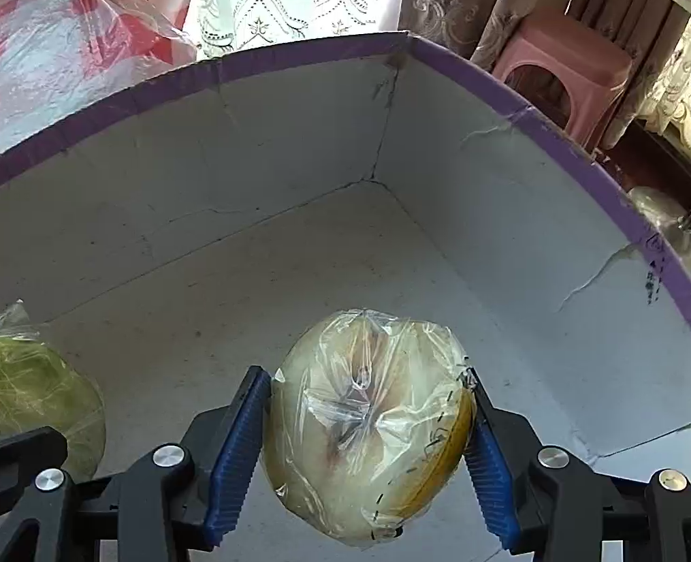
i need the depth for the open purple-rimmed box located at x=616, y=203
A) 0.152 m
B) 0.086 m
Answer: A
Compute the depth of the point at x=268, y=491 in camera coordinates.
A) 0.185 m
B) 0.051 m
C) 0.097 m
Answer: A
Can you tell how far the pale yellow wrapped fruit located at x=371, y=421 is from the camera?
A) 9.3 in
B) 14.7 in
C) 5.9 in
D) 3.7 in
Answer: D
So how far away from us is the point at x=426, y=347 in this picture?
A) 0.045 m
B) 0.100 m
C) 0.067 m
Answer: B
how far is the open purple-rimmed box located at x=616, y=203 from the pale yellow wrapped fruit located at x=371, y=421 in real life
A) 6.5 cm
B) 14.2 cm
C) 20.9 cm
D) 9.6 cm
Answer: B
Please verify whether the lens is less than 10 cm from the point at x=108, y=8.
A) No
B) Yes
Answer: A
